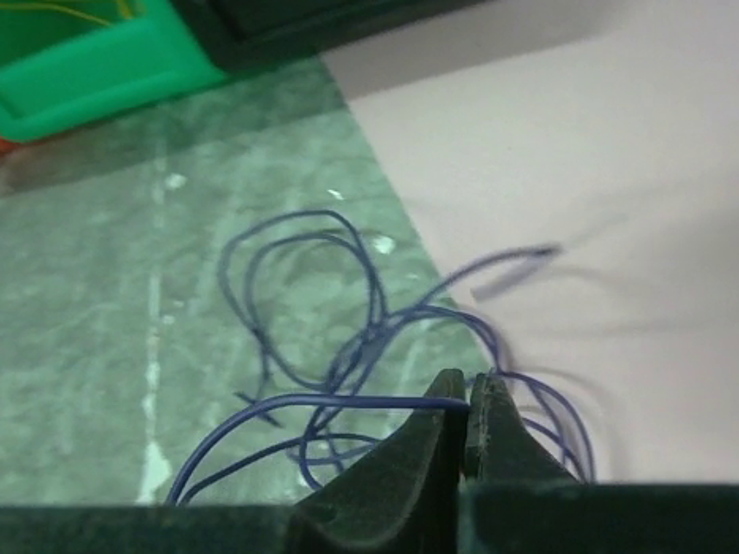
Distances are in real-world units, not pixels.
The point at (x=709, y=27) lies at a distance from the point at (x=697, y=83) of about 0.018 metres.
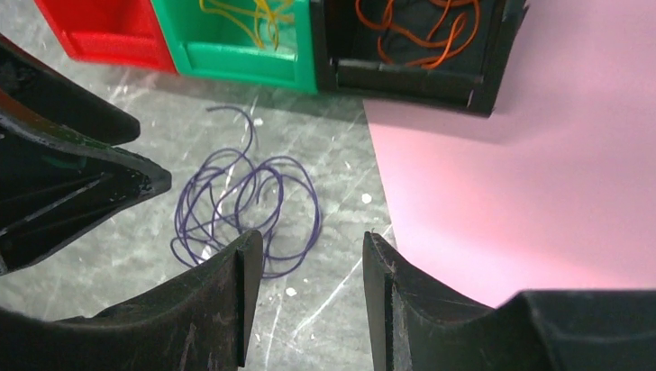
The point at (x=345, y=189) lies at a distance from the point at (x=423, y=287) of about 0.217 metres.
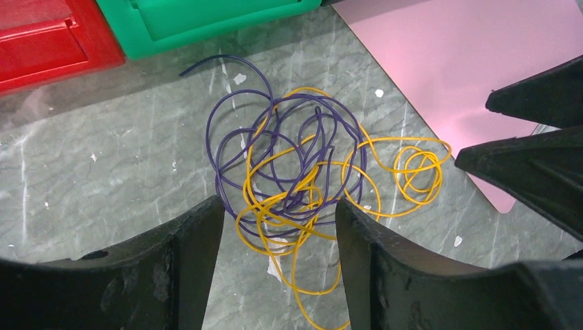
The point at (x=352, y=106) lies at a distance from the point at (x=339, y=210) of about 0.123 metres.
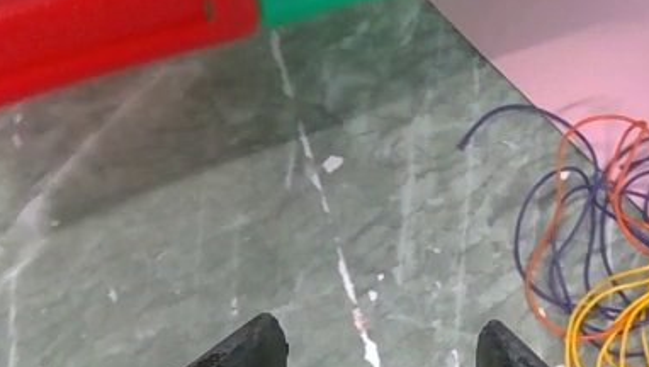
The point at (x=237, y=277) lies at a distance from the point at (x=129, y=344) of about 0.049 metres.
